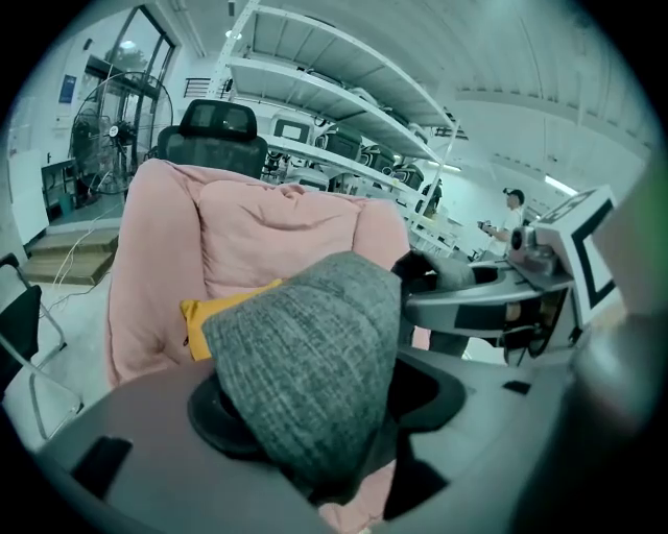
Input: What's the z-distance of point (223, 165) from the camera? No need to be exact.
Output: approximately 57 cm
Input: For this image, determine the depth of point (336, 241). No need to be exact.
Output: approximately 38 cm
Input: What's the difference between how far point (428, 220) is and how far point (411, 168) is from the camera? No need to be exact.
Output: approximately 72 cm
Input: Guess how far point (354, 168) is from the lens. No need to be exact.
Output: approximately 101 cm
